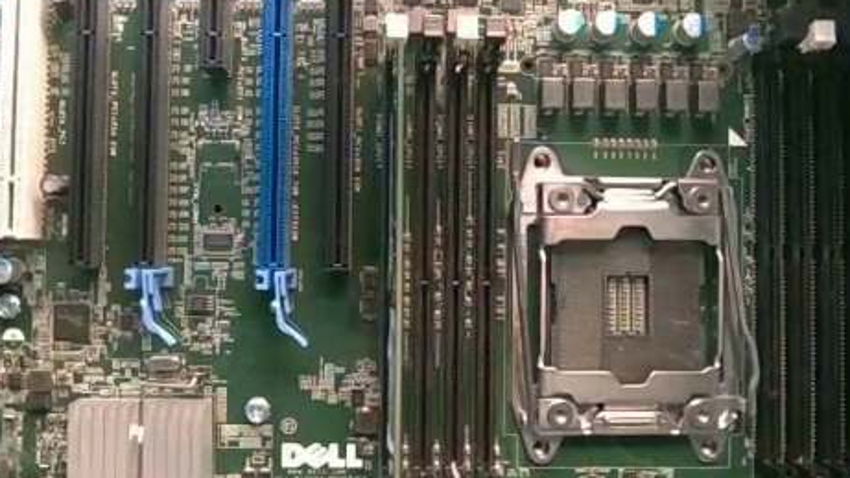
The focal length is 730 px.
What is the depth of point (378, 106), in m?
0.243
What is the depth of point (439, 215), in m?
0.241
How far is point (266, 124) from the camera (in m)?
0.233
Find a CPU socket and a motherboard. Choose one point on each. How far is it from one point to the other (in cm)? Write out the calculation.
CPU socket: at (625, 286), depth ~ 24.0 cm
Motherboard: at (413, 179), depth ~ 24.2 cm
Gap in the image plane ~ 7.9 cm
Depth gap = 24.2 - 24.0 = 0.2 cm
Straight-line distance = sqrt(gap in the image plane**2 + depth gap**2) = sqrt(7.9**2 + 0.2**2) = 7.9 cm
